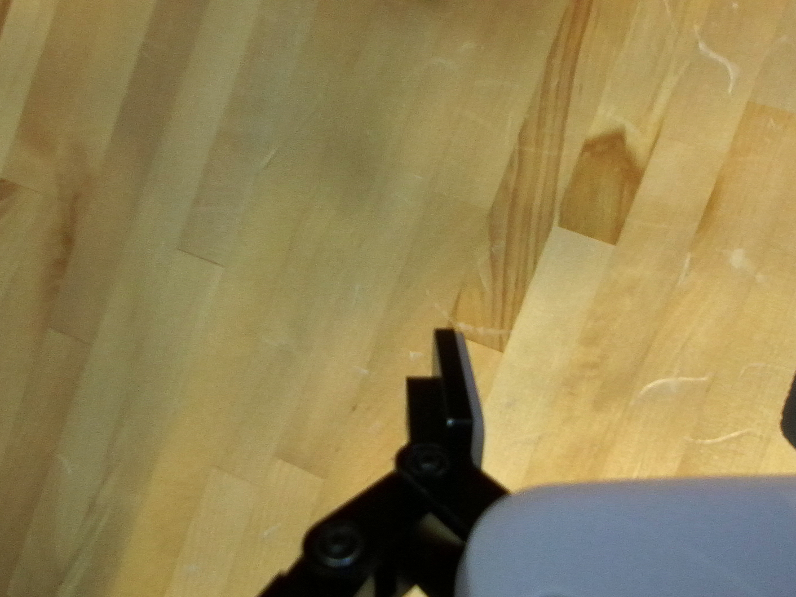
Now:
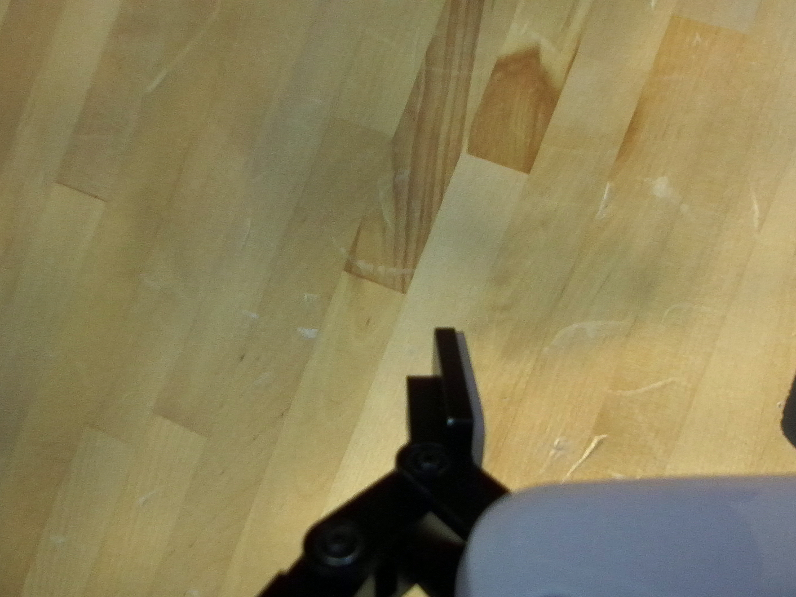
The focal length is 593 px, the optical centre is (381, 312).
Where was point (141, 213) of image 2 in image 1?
[257, 278]
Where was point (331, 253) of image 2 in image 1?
[434, 315]
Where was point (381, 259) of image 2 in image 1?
[480, 321]
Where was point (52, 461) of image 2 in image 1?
[183, 498]
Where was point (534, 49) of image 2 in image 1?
[619, 132]
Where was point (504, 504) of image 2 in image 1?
on the gripper
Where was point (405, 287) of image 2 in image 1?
[502, 346]
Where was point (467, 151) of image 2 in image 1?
[558, 224]
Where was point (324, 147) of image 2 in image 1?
[426, 219]
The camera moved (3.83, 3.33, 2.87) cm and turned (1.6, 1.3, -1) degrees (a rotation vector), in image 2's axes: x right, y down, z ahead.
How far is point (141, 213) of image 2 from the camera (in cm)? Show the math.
In image 1: (257, 278)
Lens distortion: small
Corrected for the turn = (257, 278) rotated by (-1.6, -1.3, 1) degrees = (244, 292)
Parallax in x = 244 - 141 = 103 px
Pixels from centre = 244 - 381 = -137 px
Depth = (focal length * move right - pixels from centre * move ahead) / parallax = (593 * 3.83 - (-137) * 2.87) / 103 = (2271.19 - (-393.19)) / 103 = 2664.38 / 103 = 25.9 cm
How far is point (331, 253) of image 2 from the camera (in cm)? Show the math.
In image 1: (434, 315)
Lens distortion: small
Corrected for the turn = (434, 315) rotated by (-1.6, -1.3, 1) degrees = (420, 332)
Parallax in x = 420 - 331 = 89 px
Pixels from centre = 420 - 381 = 39 px
Depth = (focal length * move right - pixels from centre * move ahead) / parallax = (593 * 3.83 - 39 * 2.87) / 89 = (2271.19 - 111.93) / 89 = 2159.26 / 89 = 24.3 cm
